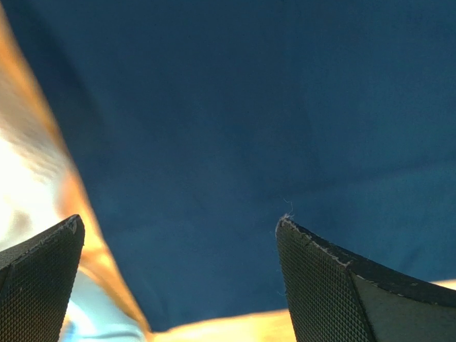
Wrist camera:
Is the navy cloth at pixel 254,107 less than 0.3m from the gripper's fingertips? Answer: yes
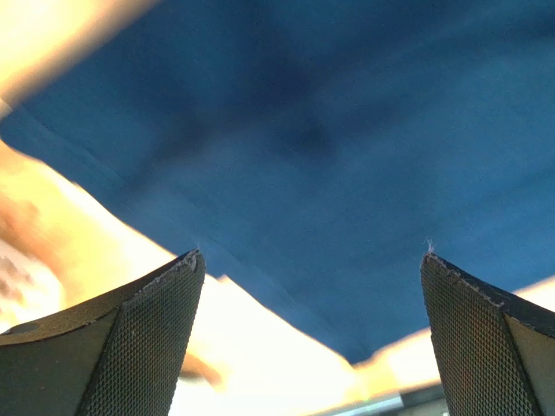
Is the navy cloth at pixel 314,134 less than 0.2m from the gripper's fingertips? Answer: yes
